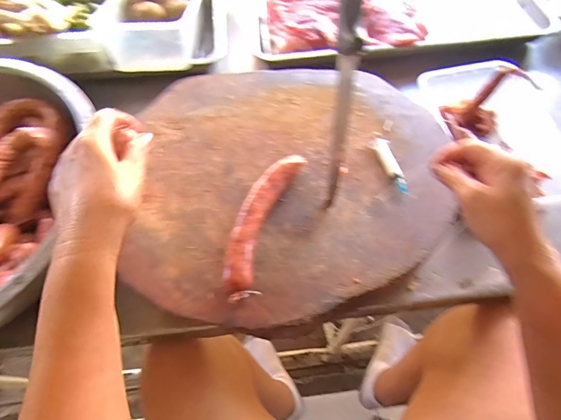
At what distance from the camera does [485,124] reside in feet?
1.957

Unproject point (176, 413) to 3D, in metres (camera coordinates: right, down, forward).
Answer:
(-0.123, 0.242, 0.417)

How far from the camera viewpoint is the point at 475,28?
887 mm

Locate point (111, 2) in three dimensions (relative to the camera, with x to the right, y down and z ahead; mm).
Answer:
(-311, -382, 647)

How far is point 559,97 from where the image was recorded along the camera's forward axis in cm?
61.0

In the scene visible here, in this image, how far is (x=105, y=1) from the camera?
649mm

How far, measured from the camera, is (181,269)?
387 millimetres

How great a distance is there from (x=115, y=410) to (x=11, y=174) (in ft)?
1.302

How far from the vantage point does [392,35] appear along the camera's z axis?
677mm

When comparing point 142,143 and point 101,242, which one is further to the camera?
point 142,143

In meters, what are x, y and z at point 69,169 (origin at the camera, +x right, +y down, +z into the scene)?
(-0.177, -0.034, 0.295)

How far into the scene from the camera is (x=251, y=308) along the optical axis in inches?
14.42

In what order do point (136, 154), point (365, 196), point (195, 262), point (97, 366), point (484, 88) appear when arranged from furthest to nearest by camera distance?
1. point (484, 88)
2. point (365, 196)
3. point (195, 262)
4. point (136, 154)
5. point (97, 366)

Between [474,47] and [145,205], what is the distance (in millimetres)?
677

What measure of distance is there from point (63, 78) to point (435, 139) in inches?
21.16

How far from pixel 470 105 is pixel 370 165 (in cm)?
26.6

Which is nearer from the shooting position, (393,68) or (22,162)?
(22,162)

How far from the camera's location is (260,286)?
37.8 centimetres

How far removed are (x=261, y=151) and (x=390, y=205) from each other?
0.595ft

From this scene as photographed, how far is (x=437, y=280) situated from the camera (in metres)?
0.481

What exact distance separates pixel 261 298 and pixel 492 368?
0.304m

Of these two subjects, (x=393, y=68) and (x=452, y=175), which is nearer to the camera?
(x=452, y=175)

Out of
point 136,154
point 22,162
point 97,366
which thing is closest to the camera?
point 97,366
